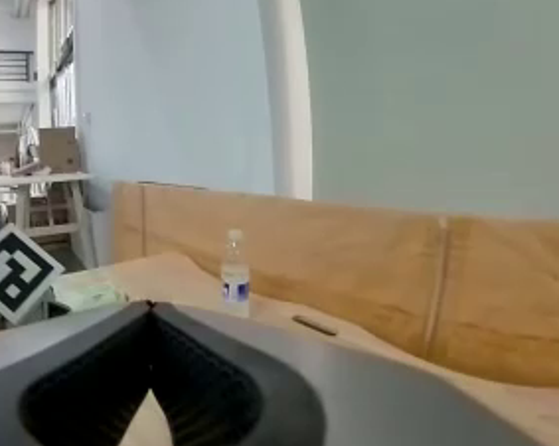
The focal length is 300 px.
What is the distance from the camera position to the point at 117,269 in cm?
97.8

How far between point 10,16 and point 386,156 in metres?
7.12

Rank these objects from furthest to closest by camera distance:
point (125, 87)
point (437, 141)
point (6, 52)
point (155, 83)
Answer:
point (6, 52) > point (125, 87) > point (155, 83) > point (437, 141)

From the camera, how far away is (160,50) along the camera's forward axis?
1162mm

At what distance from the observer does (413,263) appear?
2.155 ft

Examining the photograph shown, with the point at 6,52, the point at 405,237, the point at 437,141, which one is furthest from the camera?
the point at 6,52

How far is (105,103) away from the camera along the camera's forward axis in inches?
67.64

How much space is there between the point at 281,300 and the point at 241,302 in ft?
0.57

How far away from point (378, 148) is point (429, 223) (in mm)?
314

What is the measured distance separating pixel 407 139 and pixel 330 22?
1.375 feet

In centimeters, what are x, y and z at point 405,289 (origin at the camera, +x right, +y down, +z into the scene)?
(27.0, 14.1, 67.4)

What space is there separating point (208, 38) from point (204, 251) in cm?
79.8

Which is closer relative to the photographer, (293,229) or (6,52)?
(293,229)

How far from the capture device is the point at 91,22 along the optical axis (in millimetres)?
1753

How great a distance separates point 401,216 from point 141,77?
138.7 centimetres

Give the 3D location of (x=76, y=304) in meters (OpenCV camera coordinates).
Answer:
(-0.469, 0.224, 0.614)

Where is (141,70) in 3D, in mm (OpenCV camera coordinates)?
(-687, -809, 1318)

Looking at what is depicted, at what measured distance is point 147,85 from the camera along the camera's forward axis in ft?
4.27

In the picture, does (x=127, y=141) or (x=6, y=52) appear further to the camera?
(x=6, y=52)

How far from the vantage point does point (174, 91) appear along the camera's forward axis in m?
1.15

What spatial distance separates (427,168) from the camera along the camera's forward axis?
79.5 centimetres

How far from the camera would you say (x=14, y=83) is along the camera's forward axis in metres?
3.88
